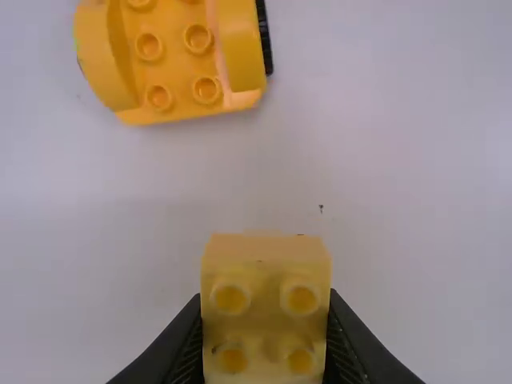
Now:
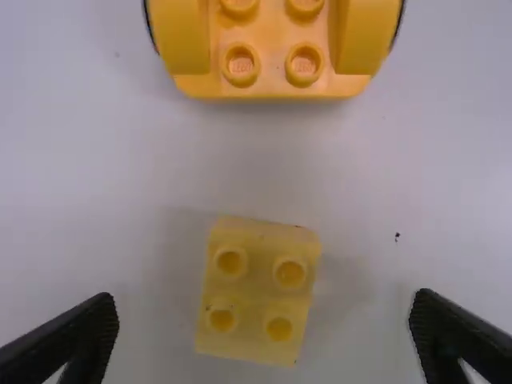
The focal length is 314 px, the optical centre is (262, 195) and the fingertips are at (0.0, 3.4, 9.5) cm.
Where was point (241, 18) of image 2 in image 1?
[154, 63]
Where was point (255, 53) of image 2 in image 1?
[169, 87]
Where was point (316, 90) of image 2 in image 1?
[221, 107]
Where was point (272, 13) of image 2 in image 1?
[176, 55]
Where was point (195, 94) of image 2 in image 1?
[134, 123]
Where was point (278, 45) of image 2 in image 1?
[185, 78]
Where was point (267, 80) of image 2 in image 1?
[184, 105]
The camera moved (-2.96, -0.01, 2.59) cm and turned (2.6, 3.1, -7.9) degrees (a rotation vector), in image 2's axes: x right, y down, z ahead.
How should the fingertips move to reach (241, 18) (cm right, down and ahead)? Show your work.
Same point in image 1: (154, 63)
Lens distortion: small
With the camera's turn undone = (154, 63) rotated by (-2.6, -3.1, 7.9) degrees = (155, 63)
Shift in x = 155 - 241 = -86 px
Pixels from centre = 155 - 262 = -107 px
Depth = (focal length * move right - pixels from centre * move ahead) / shift = (314 * (-2.96) - (-107) * 2.59) / (-86) = (-929.44 - (-277.13)) / (-86) = -652.31 / (-86) = 7.6 cm
Right of the camera = (x - centre x) * depth / focal length = (241 - 262) * 7.6 / 314 = -0.5 cm
Down from the camera = (y - centre y) * depth / focal length = (18 - 195) * 7.6 / 314 = -4.3 cm
From the fingertips = (right, down, depth) - fingertips = (-0.5, -4.3, 7.6) - (0.0, 3.4, 9.5) = (-0.5, -7.7, -1.9) cm
Between the fingers? no
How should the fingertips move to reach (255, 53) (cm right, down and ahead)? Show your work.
Same point in image 1: (169, 87)
Lens distortion: small
With the camera's turn undone = (169, 87) rotated by (-2.6, -3.1, 7.9) degrees = (167, 88)
Shift in x = 167 - 255 = -88 px
Pixels from centre = 167 - 262 = -95 px
Depth = (focal length * move right - pixels from centre * move ahead) / shift = (314 * (-2.96) - (-95) * 2.59) / (-88) = (-929.44 - (-246.05)) / (-88) = -683.39 / (-88) = 7.8 cm
Right of the camera = (x - centre x) * depth / focal length = (255 - 262) * 7.8 / 314 = -0.2 cm
Down from the camera = (y - centre y) * depth / focal length = (53 - 195) * 7.8 / 314 = -3.5 cm
From the fingertips = (right, down, depth) - fingertips = (-0.2, -3.5, 7.8) - (0.0, 3.4, 9.5) = (-0.2, -6.9, -1.7) cm
Between the fingers? no
